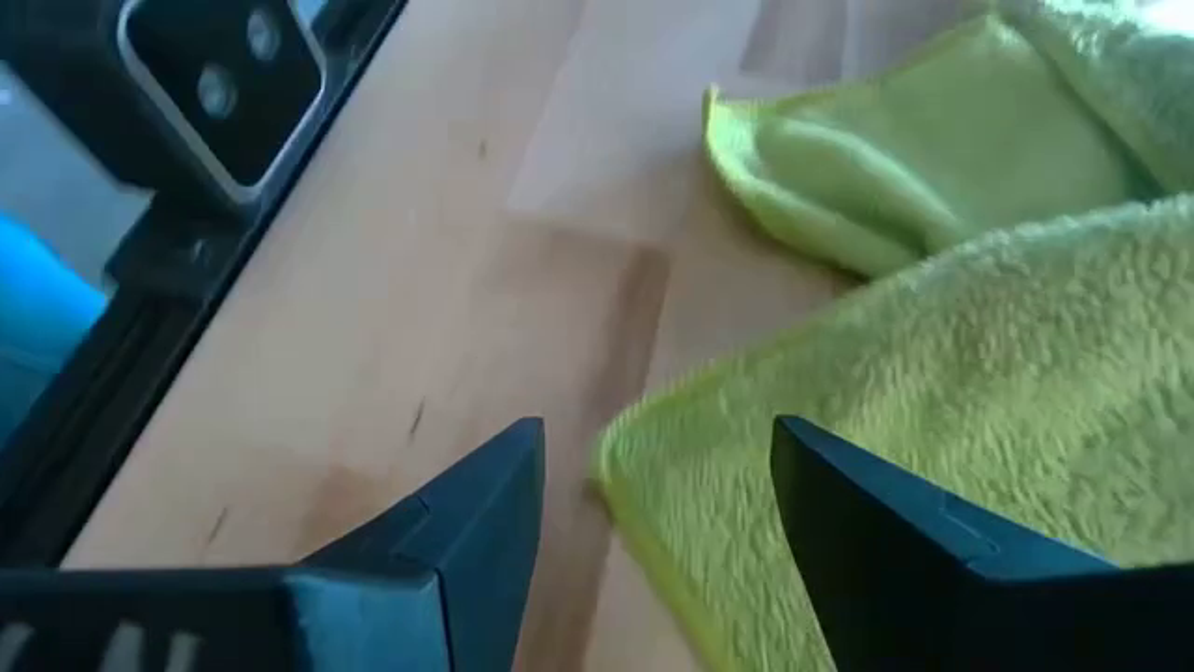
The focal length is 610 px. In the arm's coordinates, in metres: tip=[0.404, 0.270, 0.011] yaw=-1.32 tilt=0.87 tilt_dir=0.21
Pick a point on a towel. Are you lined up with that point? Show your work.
Towel: at (997, 366)
Going straight down, the gripper lands at: (652, 467)
Gap right in the picture: about 0.070 m
Gap up in the picture: about 0.018 m
Picture right, in the arm's axes = (cos(yaw), sin(yaw)) = (cos(-1.32), sin(-1.32)) = (0.248, -0.969)
Picture up, in the arm's axes = (-sin(yaw), cos(yaw)) = (0.969, 0.248)
Move = gap right * picture right + gap up * picture up = 0.070 * (0.248, -0.969) + 0.018 * (0.969, 0.248) = (0.035, -0.063) m
Goal = tip + move = (0.404, 0.270) + (0.035, -0.063) = (0.439, 0.207) m
Distance to move = sqrt(0.035^2 + (-0.063)^2) = 0.072 m
Lined up (within 0.02 m)? 0.072 >= 0.02, so no
